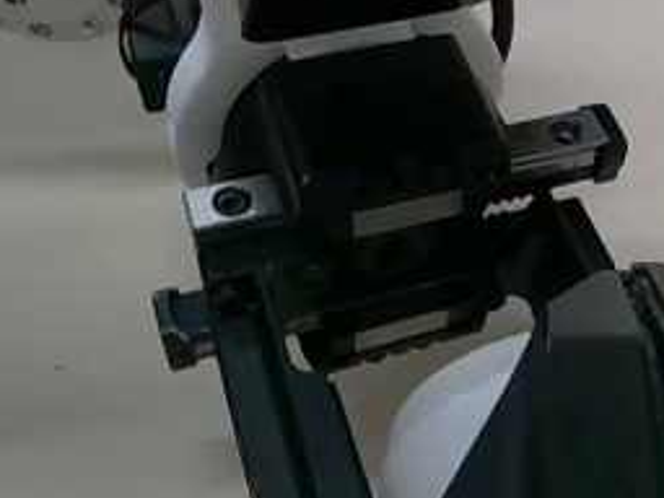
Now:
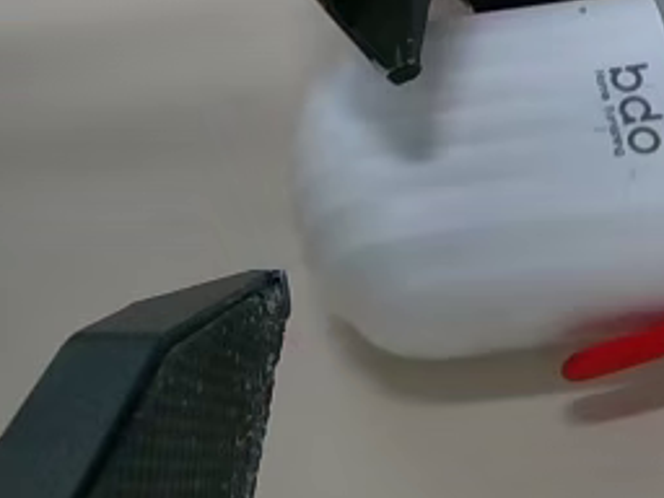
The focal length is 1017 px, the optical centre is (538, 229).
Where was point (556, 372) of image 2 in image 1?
out of view
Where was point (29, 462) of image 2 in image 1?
on the gripper
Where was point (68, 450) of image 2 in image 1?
on the gripper
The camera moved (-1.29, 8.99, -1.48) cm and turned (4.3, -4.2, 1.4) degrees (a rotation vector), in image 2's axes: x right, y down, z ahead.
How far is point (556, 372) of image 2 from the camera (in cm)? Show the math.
In image 1: out of view, so can't triangulate
Depth by eye ≈ 21.1 cm
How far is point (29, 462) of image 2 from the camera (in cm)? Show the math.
In image 1: it moves with the camera, so can't triangulate
Depth by eye ≈ 6.3 cm
